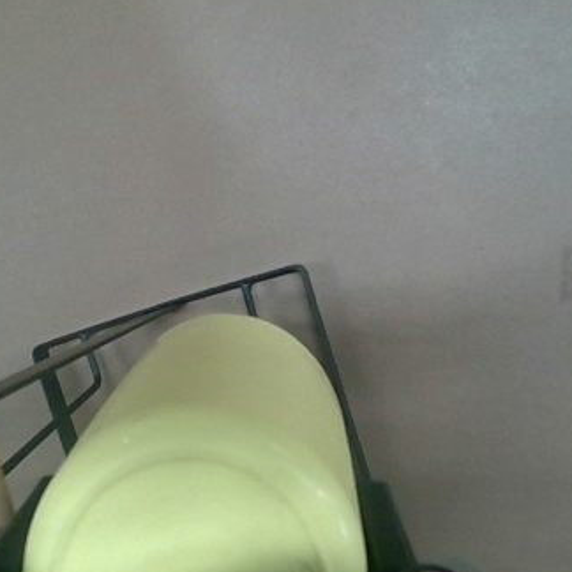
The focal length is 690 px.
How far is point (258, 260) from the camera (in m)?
0.30
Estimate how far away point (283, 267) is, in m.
0.30
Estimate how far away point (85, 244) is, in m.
0.32
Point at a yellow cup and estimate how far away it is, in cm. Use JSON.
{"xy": [195, 555], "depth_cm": 10.9}
